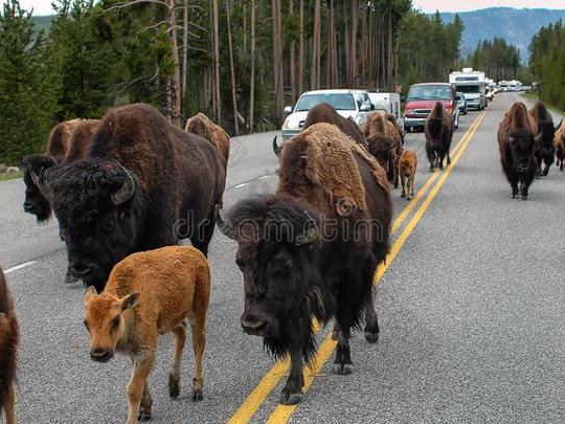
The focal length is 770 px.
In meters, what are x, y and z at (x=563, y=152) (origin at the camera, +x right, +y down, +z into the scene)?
(7.54, -1.60, 20.52)

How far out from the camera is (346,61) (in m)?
72.8

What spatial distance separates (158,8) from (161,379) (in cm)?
3321

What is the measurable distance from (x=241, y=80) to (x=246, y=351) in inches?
1778

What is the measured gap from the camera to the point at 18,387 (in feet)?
17.5

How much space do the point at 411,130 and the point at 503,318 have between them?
33150mm

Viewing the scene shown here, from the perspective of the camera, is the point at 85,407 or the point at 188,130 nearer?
the point at 85,407

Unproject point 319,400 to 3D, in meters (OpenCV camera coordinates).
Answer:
(0.25, 1.26, 5.15)

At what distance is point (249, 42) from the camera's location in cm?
6229

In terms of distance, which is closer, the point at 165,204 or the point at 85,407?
the point at 85,407

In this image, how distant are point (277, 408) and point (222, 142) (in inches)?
368

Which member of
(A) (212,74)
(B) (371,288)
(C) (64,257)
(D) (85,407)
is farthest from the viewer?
(A) (212,74)

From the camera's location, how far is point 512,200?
1505cm

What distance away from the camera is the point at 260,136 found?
39.7 m

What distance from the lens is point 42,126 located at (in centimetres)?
2856

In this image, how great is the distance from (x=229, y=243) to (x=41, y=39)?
21.4 meters

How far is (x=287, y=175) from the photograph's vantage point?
18.6 ft

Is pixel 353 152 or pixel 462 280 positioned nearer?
pixel 353 152

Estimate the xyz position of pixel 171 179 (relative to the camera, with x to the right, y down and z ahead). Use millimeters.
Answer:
(-1049, -306, 7253)

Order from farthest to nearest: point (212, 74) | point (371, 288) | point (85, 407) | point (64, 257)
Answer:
point (212, 74) → point (64, 257) → point (371, 288) → point (85, 407)

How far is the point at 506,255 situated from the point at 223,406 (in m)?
5.89

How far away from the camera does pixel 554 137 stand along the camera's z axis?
2023 cm

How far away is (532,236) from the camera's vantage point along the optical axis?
37.0 feet
